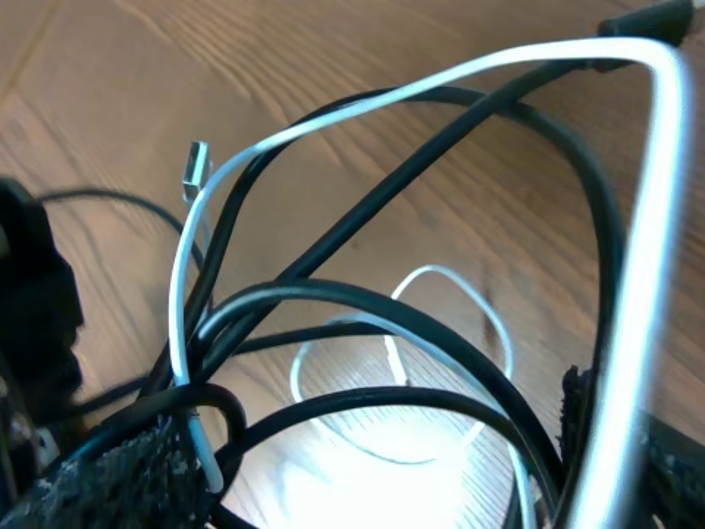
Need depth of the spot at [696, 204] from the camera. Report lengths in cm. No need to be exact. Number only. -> 28
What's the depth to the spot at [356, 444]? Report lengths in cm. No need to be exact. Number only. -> 35
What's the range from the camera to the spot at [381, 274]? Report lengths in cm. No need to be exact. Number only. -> 37
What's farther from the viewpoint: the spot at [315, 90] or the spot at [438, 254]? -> spot at [315, 90]
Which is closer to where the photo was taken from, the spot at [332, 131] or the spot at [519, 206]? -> spot at [519, 206]
